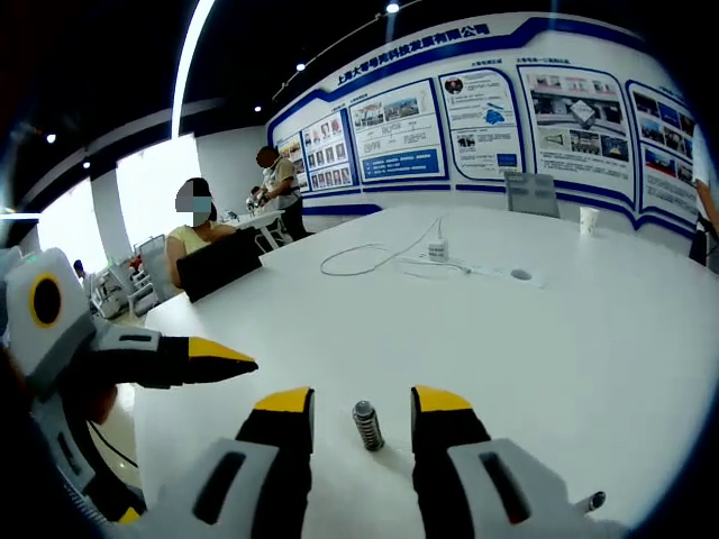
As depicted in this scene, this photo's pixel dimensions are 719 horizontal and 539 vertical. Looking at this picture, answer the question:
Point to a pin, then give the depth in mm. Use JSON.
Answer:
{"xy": [363, 425], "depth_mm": 130}

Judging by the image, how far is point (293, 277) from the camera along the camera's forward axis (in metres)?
0.498

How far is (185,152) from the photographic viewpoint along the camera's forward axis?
292.0 centimetres

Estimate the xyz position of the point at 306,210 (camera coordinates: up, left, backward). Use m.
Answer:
(1.218, 1.040, -4.070)

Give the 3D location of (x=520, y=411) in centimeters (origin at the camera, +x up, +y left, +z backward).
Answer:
(-11.5, -13.5, -14.5)

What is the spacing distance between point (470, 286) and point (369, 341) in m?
0.190

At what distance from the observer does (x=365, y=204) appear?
2.988 meters

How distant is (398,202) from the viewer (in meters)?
2.618

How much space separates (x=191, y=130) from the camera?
9.383 feet

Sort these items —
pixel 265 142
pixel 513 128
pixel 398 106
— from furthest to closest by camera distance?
1. pixel 265 142
2. pixel 398 106
3. pixel 513 128

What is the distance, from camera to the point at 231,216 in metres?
2.942

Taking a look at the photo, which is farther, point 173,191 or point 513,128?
point 173,191

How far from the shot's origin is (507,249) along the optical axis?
45.9cm

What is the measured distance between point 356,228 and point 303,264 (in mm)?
312

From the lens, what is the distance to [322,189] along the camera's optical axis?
3.451 meters

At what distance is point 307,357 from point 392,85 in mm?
2704

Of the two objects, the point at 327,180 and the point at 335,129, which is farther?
the point at 327,180

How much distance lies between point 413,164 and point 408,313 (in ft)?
7.622
